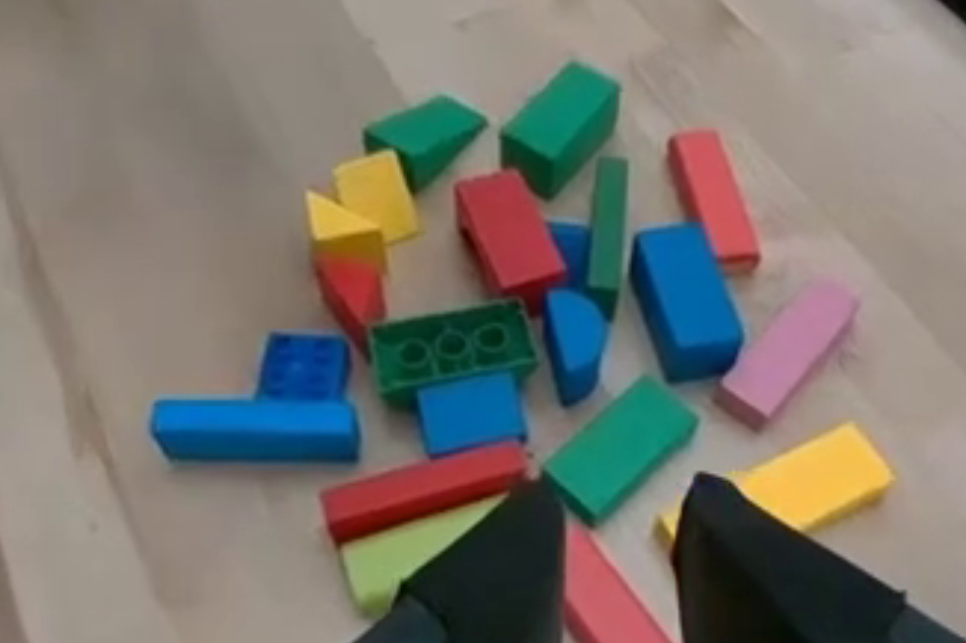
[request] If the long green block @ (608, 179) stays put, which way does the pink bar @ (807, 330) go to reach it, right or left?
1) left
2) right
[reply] 1
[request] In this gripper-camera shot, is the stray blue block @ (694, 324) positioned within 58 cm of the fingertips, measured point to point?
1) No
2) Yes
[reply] 2
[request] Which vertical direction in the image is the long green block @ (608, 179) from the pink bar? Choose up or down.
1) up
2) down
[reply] 1
